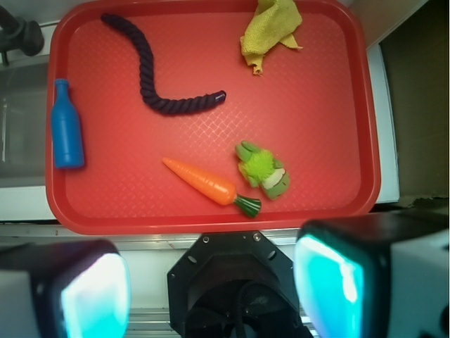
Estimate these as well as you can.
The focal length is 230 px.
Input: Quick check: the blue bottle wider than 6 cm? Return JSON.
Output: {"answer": false}
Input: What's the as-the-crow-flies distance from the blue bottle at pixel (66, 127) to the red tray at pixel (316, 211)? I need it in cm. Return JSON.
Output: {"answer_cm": 32.1}
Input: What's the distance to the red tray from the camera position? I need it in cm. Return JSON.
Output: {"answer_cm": 28.8}
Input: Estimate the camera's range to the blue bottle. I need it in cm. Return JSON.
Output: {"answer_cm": 26.5}
